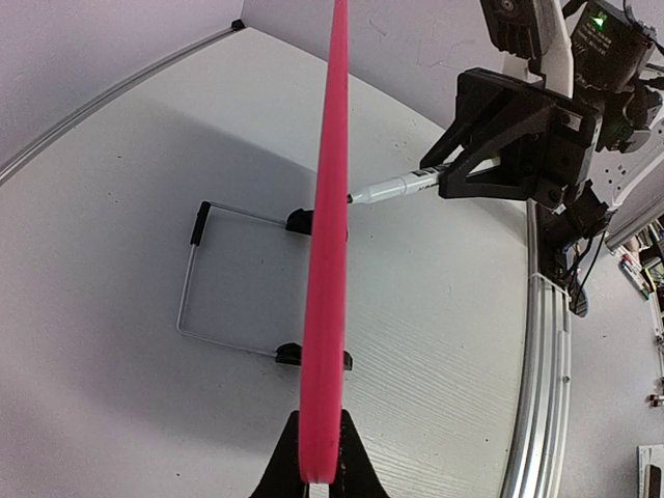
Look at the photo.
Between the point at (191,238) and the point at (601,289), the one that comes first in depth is the point at (191,238).
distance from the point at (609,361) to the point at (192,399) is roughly six hundred eighty-seven millimetres
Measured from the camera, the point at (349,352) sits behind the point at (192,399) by seventy-six millimetres.
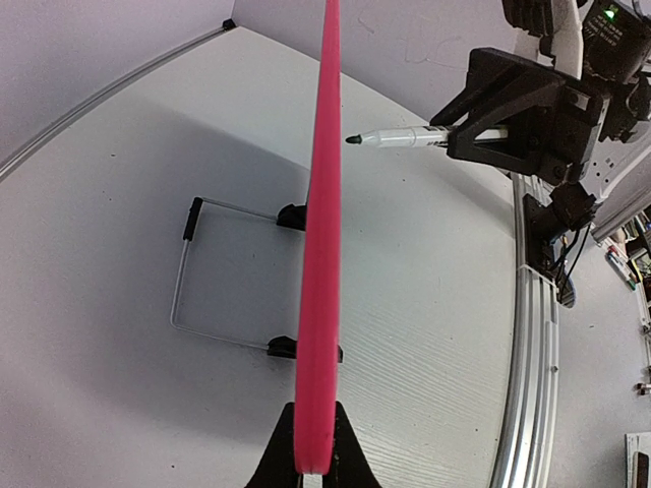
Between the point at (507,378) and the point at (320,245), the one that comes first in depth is the point at (320,245).
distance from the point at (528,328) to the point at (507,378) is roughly ninety-six millimetres
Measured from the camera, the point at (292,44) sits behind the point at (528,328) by two hundred fifty-eight millimetres.
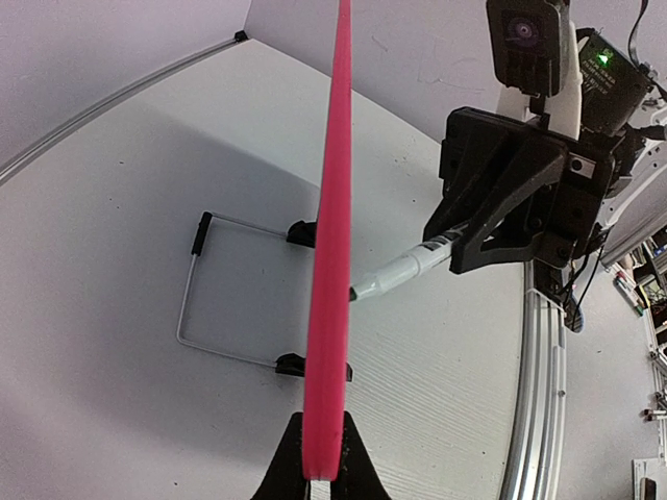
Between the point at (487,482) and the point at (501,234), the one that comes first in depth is the point at (501,234).
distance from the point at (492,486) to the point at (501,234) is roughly three hundred forty-four millimetres
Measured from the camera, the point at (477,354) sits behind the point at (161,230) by fifty-nine millimetres.
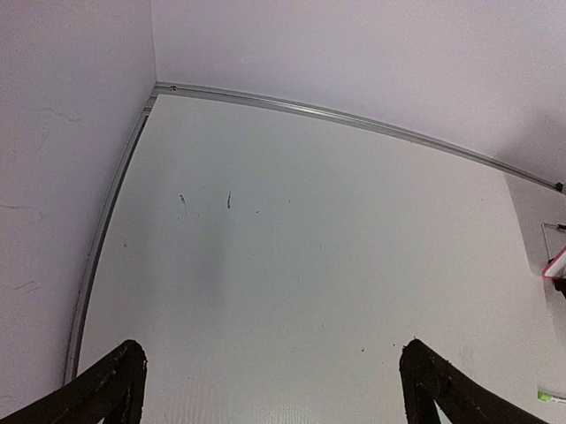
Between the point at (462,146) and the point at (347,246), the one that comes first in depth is the point at (347,246).
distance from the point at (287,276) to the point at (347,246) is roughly ninety-seven millimetres
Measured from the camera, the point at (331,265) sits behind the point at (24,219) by one hundred eighty-six millimetres.
